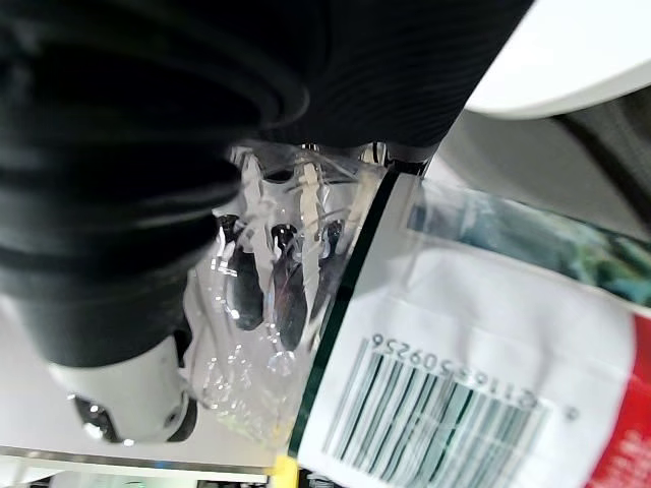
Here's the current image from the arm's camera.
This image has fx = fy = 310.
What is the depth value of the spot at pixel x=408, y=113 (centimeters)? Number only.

6.4

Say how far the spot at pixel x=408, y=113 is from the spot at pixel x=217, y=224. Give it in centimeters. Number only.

4.6

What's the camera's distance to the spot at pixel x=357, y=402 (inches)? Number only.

2.6

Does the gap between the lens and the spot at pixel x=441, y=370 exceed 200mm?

Nope

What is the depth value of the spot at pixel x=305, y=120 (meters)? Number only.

0.065

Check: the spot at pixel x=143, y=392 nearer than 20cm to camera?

Yep

